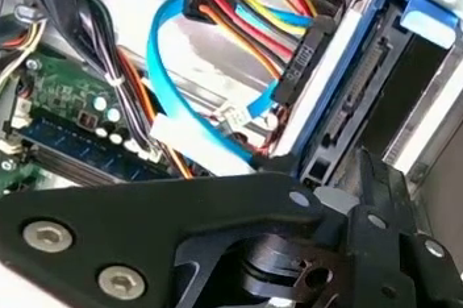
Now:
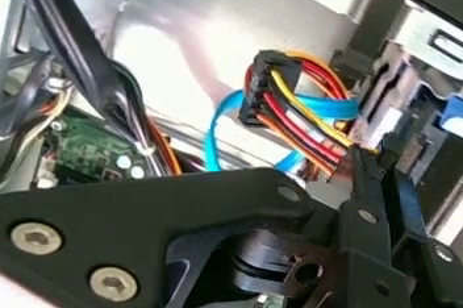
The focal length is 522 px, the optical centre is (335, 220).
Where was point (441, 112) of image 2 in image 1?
[401, 11]
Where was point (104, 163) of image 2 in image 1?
[81, 106]
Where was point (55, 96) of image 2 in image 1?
[28, 29]
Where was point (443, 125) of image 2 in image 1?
[404, 25]
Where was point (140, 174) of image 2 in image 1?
[116, 117]
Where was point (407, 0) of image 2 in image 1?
out of view
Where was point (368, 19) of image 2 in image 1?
out of view
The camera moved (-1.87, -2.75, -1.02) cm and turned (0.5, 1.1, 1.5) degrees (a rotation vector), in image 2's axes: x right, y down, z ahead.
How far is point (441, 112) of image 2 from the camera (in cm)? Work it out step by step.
In image 1: (401, 11)
Lens distortion: small
Corrected for the turn = (401, 11) rotated by (-0.5, -1.1, -1.5) degrees = (385, 15)
Parallax in y = 15 - 112 = -97 px
Pixels from centre = 15 - 220 = -205 px
Depth = (focal length * move down - pixels from centre * move ahead) / parallax = (522 * (-2.75) - (-205) * (-1.02)) / (-97) = (-1435.5 - 209.1) / (-97) = -1644.6 / (-97) = 17.0 cm
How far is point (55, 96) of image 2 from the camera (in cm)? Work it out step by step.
In image 1: (28, 29)
Lens distortion: small
Corrected for the turn = (28, 29) rotated by (-0.5, -1.1, -1.5) degrees = (10, 40)
Parallax in y = 40 - 96 = -56 px
Pixels from centre = 40 - 220 = -180 px
Depth = (focal length * move down - pixels from centre * move ahead) / parallax = (522 * (-2.75) - (-180) * (-1.02)) / (-56) = (-1435.5 - 183.6) / (-56) = -1619.1 / (-56) = 28.9 cm
